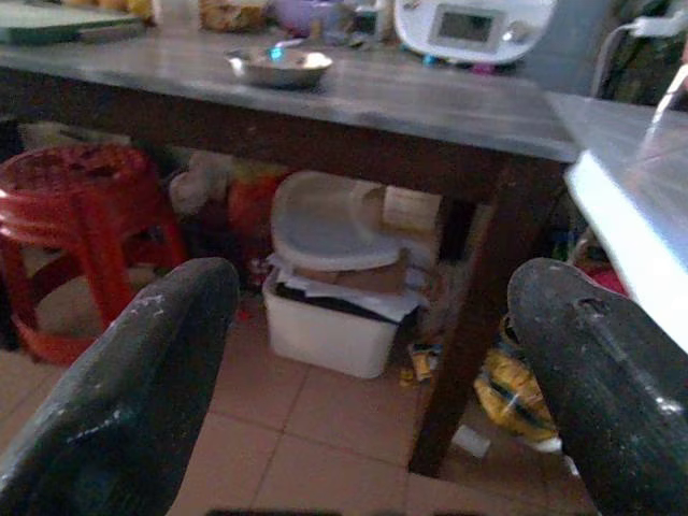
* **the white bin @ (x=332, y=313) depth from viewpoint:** 35.2 inches
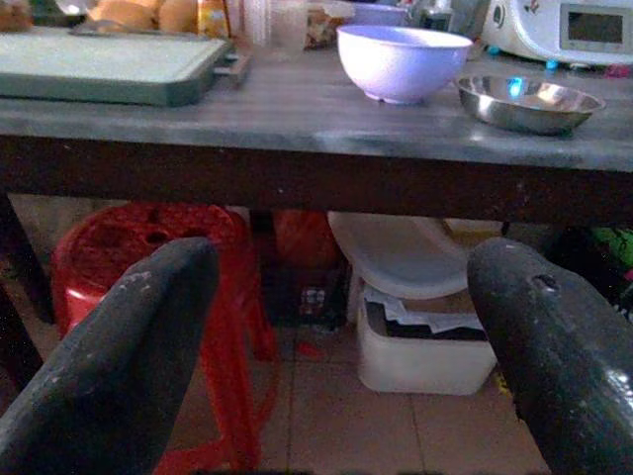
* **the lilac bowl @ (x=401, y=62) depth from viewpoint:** 14.4 inches
